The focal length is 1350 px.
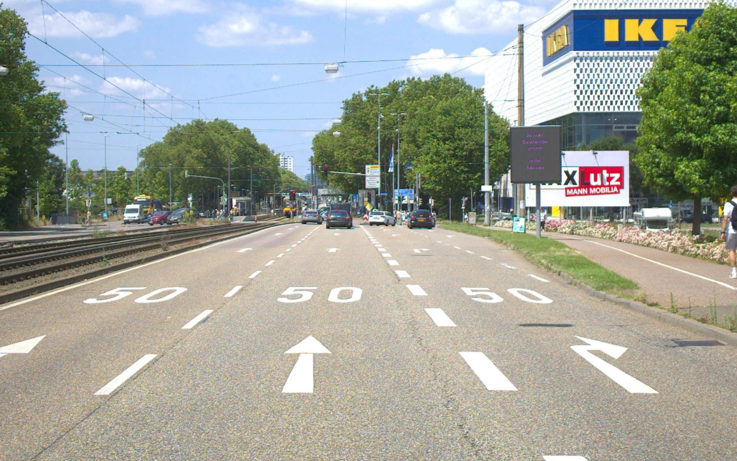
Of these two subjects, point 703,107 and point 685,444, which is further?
point 703,107

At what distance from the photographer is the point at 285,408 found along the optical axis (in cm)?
1069

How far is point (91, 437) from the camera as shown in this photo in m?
9.31

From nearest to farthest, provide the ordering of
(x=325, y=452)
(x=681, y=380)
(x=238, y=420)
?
(x=325, y=452) < (x=238, y=420) < (x=681, y=380)

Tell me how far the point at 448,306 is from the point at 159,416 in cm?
1131

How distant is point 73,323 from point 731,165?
24.7 meters

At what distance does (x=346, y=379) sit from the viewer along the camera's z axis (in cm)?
1244

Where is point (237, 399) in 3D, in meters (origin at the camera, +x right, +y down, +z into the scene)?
(-1.08, 1.38, 11.17)

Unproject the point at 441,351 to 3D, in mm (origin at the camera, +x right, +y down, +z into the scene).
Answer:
(795, 1316, 14856)

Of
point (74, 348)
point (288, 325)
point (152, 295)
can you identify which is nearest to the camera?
point (74, 348)

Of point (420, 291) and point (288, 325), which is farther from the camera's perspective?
point (420, 291)

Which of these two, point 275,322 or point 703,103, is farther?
point 703,103

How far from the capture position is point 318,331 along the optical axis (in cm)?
1714

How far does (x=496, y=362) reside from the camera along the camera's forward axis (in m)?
13.9

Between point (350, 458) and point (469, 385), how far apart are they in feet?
11.8

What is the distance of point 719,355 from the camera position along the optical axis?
14791mm

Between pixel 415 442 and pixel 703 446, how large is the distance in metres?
1.93

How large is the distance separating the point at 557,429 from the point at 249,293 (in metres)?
14.8

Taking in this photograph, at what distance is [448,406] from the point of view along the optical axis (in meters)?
10.8

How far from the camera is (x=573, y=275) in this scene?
1189 inches

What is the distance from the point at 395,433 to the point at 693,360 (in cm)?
565

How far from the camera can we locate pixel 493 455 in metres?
8.68

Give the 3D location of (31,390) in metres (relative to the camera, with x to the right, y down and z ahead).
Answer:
(-2.93, 1.38, 11.73)
